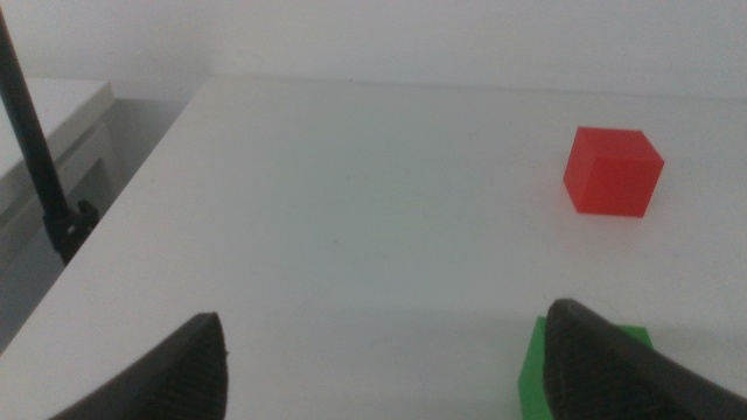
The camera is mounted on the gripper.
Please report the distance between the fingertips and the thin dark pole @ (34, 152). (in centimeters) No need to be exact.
42

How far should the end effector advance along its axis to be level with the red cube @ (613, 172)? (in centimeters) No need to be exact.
28

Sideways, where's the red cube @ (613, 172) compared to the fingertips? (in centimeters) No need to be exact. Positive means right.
18

